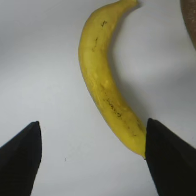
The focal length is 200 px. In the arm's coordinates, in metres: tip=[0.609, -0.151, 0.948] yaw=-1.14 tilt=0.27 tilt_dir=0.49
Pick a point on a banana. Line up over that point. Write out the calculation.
Banana: at (104, 83)
Spot straight below the gripper: (93, 98)
Offset right in the picture ≈ 0.014 m
Offset up in the picture ≈ 0.018 m
Picture right, in the arm's axes = (cos(yaw), sin(yaw)) = (cos(-1.14), sin(-1.14)) = (0.418, -0.909)
Picture up, in the arm's axes = (-sin(yaw), cos(yaw)) = (0.909, 0.418)
Move = offset right * picture right + offset up * picture up = 0.014 * (0.418, -0.909) + 0.018 * (0.909, 0.418) = (0.022, -0.005) m
New position = tip + move = (0.609, -0.151) + (0.022, -0.005) = (0.631, -0.156) m
Length of the move = sqrt(0.022^2 + (-0.005)^2) = 0.023 m
Lined up already (within 0.02 m)? 0.023 >= 0.02, so no
